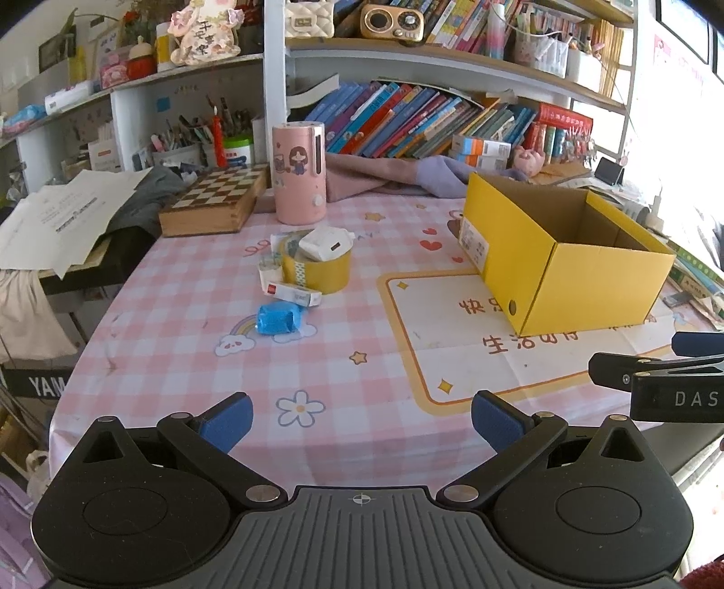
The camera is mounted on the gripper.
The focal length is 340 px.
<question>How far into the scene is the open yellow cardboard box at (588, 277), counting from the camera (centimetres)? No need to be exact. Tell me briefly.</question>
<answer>The open yellow cardboard box at (588, 277) sits 29 centimetres from the camera.</answer>
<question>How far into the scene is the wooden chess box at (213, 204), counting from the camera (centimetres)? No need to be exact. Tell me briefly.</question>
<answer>The wooden chess box at (213, 204) sits 49 centimetres from the camera.</answer>
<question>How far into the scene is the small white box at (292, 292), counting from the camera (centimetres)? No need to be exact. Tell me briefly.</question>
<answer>The small white box at (292, 292) sits 35 centimetres from the camera.</answer>
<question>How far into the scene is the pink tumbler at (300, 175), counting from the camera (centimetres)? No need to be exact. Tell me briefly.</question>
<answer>The pink tumbler at (300, 175) sits 48 centimetres from the camera.</answer>
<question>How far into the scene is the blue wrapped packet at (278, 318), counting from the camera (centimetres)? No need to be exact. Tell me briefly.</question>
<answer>The blue wrapped packet at (278, 318) sits 33 centimetres from the camera.</answer>
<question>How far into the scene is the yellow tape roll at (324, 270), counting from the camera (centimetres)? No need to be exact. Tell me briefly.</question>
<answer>The yellow tape roll at (324, 270) sits 37 centimetres from the camera.</answer>
